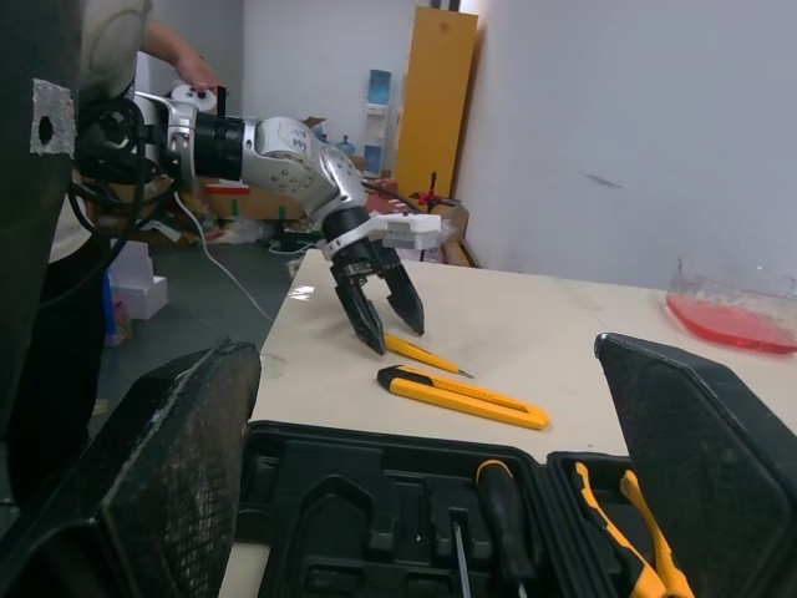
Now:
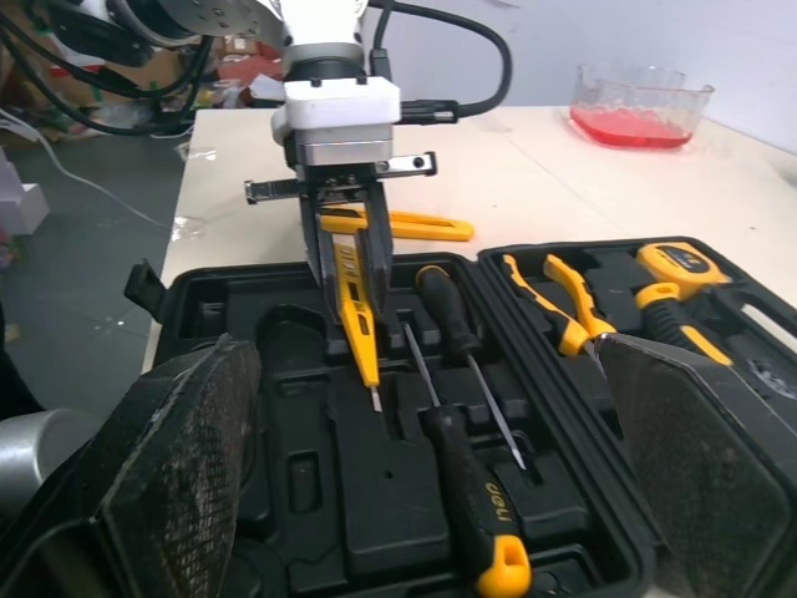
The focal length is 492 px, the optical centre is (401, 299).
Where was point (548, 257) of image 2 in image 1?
[626, 473]
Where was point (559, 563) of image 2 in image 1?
out of view
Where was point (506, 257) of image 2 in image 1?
[578, 465]
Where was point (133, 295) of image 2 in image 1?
hidden
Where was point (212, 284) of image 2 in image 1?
[272, 439]
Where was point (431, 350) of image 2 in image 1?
[479, 566]
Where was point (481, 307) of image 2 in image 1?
[542, 524]
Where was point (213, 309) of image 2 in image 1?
[267, 463]
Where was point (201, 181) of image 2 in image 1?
[292, 319]
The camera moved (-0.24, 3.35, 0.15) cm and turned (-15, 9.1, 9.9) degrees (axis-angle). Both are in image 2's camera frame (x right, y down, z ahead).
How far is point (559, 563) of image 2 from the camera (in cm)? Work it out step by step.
In image 1: out of view, so can't triangulate
Depth ≈ 19.2 cm
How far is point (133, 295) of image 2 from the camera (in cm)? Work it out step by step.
In image 1: hidden, so can't triangulate
Depth ≈ 27.0 cm
